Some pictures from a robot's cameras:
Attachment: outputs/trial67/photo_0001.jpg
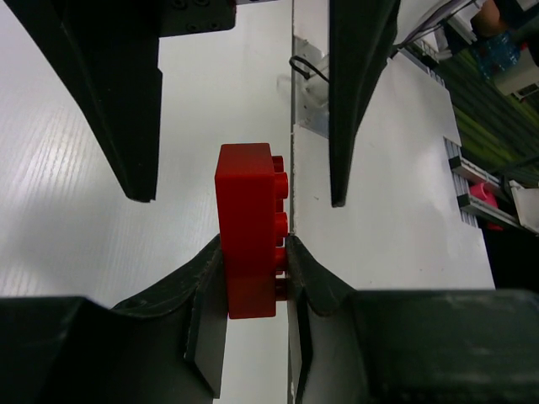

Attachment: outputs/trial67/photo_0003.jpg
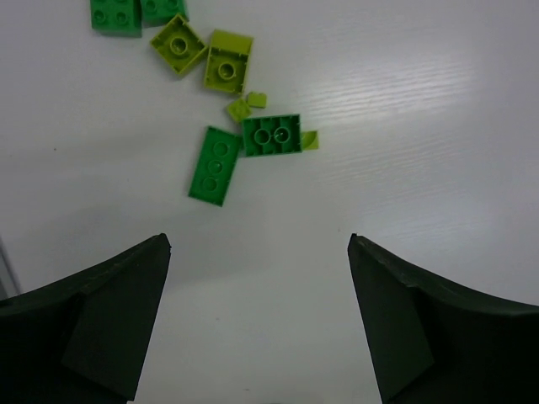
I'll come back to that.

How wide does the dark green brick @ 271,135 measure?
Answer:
The span of the dark green brick @ 271,135 from edge to edge is 3.1 centimetres.
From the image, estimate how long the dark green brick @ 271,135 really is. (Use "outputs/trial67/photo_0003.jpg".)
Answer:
Based on the photo, the length of the dark green brick @ 271,135 is estimated at 4.8 centimetres.
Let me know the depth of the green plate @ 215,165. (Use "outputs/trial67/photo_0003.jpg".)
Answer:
From where the picture was taken, the green plate @ 215,165 is about 28.4 centimetres away.
